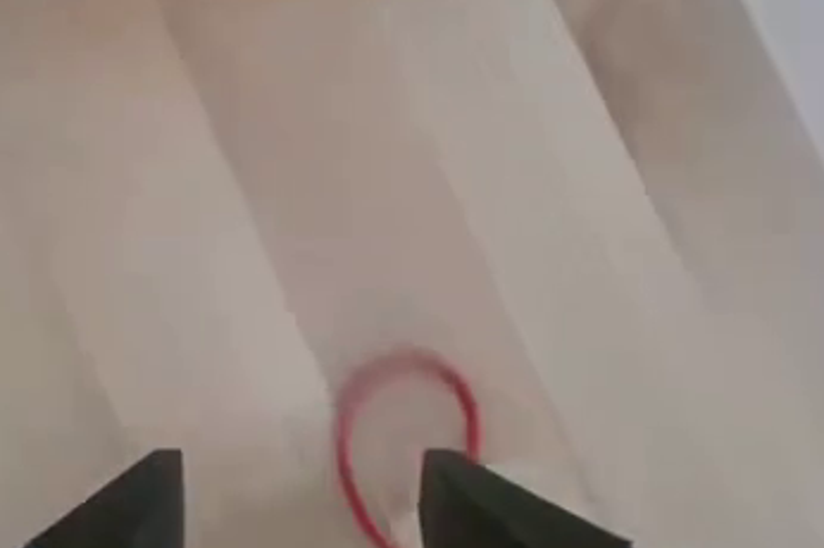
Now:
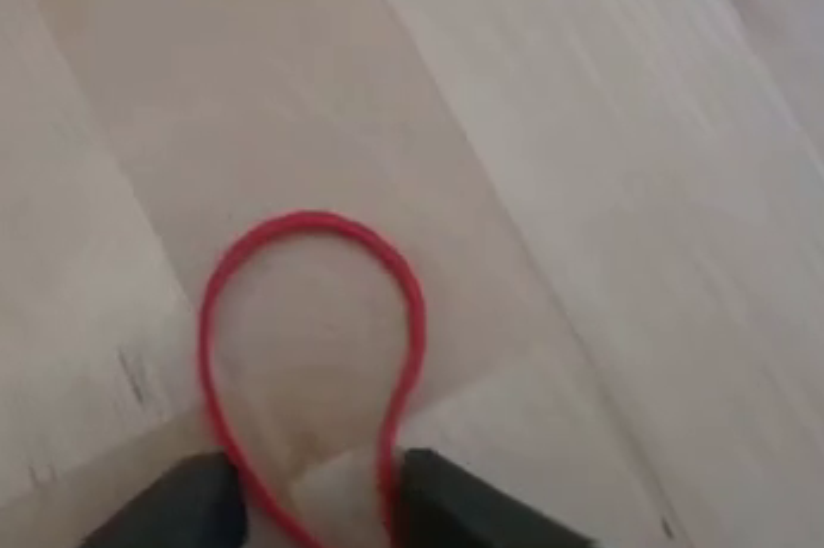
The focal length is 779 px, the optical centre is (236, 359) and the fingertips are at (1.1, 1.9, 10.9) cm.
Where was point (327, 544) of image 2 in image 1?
out of view
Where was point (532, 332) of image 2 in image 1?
[537, 438]
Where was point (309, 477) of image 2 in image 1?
[402, 520]
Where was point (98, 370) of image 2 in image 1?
[276, 443]
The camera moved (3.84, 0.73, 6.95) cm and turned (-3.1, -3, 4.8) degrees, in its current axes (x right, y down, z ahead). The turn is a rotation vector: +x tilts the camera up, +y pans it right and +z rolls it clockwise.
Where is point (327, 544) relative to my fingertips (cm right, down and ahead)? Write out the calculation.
Same point in image 1: out of view, so can't triangulate
Estimated depth ≈ 10.1 cm
Right of the camera = (x − centre x) × depth ÷ focal length = (327 − 236) × 10.1 ÷ 779 = 1.2 cm
Down from the camera = (y − centre y) × depth ÷ focal length = (544 − 359) × 10.1 ÷ 779 = 2.4 cm
Offset = (right, down, depth) − fingertips = (1.2, 2.4, 10.1) − (1.1, 1.9, 10.9) = (0.1, 0.5, -0.8) cm
If I closed now, would that point be between the fingertips? yes
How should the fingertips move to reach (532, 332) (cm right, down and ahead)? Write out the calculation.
Same point in image 1: (537, 438)
Lens distortion: small
With the camera's turn undone = (537, 438) rotated by (3.1, 3, -4.8) degrees = (588, 369)
Shift in x = 588 − 532 = 56 px
Pixels from centre = 588 − 236 = 352 px
Depth = (focal length × move right − pixels from centre × move ahead) ÷ shift = (779 × 3.84 − 352 × 6.95) ÷ 56 = (2991.36 − 2446.4) ÷ 56 = 544.96 ÷ 56 = 9.7 cm
Right of the camera = (x − centre x) × depth ÷ focal length = (532 − 236) × 9.7 ÷ 779 = 3.7 cm
Down from the camera = (y − centre y) × depth ÷ focal length = (332 − 359) × 9.7 ÷ 779 = -0.3 cm
Offset = (right, down, depth) − fingertips = (3.7, -0.3, 9.7) − (1.1, 1.9, 10.9) = (2.6, -2.2, -1.2) cm
If I closed now, would that point be between the fingertips? no
